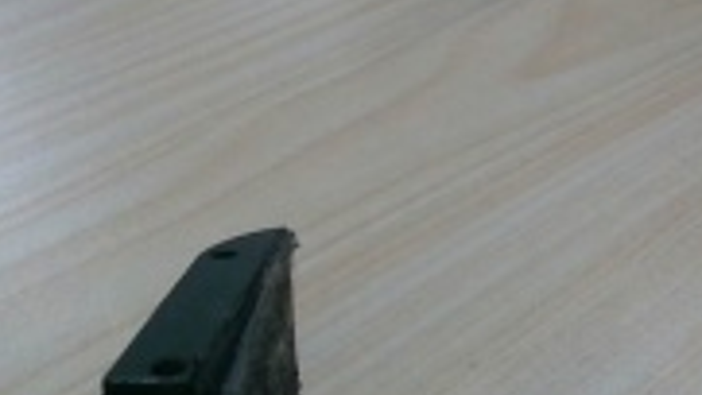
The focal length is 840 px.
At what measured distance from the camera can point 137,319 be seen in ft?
0.511

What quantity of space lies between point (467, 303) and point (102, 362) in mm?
65

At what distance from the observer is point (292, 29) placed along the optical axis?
22.7cm

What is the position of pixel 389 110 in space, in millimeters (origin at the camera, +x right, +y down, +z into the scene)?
(10, -20, 199)

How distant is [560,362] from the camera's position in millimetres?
144

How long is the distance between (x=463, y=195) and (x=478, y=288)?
26mm

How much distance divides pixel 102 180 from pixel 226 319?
4.46 inches

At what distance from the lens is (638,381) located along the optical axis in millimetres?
140

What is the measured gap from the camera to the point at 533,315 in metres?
0.151

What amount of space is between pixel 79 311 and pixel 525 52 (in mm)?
125

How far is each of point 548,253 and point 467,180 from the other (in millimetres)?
26

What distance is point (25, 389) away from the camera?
146mm

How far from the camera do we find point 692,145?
18.5 cm

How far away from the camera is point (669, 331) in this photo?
0.483 ft

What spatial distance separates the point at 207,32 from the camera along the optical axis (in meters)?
0.226

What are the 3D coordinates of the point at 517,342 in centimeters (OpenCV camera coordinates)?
(3.0, 2.6, 14.7)

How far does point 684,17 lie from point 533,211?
0.305ft

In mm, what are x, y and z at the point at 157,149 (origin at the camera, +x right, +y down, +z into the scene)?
(-42, -10, 191)
